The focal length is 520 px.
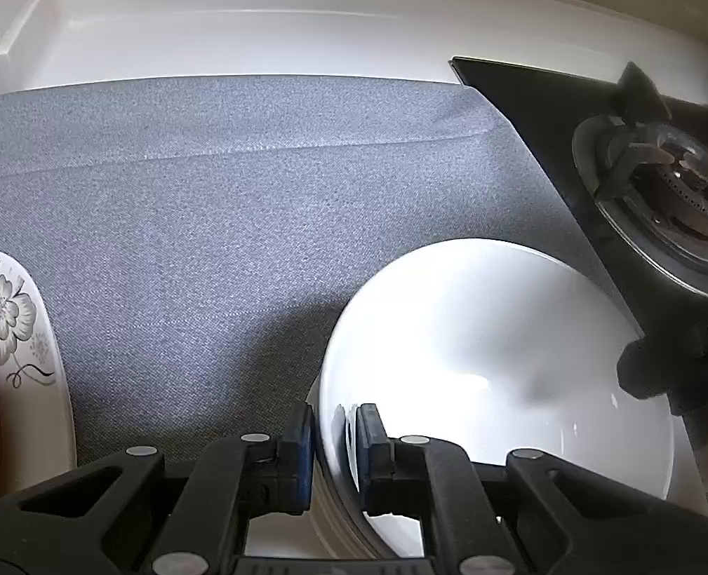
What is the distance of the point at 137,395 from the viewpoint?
21.9 cm

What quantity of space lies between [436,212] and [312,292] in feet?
0.33

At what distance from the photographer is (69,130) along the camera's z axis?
0.975 feet

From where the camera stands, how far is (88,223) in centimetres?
26.3

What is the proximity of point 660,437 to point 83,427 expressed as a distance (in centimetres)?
23.1

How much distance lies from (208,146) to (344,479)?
9.71 inches

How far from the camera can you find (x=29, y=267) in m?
0.24

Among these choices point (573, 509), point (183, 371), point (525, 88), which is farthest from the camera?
point (525, 88)

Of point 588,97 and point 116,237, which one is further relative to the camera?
point 588,97

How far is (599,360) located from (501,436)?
0.159 ft

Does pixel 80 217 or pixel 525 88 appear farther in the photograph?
pixel 525 88

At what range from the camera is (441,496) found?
3.18 inches

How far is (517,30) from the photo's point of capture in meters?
0.51

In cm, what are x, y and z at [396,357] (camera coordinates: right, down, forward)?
(1.5, 2.5, 18.2)

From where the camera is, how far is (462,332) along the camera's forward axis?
192 millimetres

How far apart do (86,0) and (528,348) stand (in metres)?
0.46

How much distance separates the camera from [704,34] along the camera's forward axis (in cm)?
55.4

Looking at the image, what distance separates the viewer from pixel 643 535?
6.2 cm

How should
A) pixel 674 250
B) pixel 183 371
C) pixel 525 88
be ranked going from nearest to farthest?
1. pixel 183 371
2. pixel 674 250
3. pixel 525 88

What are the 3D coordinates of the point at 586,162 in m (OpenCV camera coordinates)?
(0.189, -0.101, 0.384)

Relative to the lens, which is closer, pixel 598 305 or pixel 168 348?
pixel 598 305

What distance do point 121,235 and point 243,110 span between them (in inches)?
5.09

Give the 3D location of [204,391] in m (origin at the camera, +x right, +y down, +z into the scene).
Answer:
(-0.068, 0.047, 0.227)
